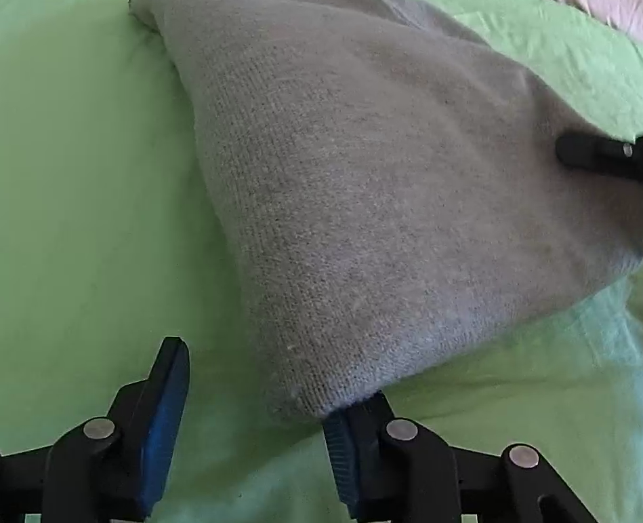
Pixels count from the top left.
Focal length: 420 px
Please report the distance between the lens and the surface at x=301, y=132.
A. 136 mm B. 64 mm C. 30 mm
A
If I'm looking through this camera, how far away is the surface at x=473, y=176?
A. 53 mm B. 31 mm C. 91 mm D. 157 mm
D
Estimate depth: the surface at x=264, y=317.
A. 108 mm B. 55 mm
A
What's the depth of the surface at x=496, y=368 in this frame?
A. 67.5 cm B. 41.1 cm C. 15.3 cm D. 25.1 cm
C
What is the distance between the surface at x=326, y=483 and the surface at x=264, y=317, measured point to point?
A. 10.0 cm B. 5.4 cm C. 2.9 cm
B
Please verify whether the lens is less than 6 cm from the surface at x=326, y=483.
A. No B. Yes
A
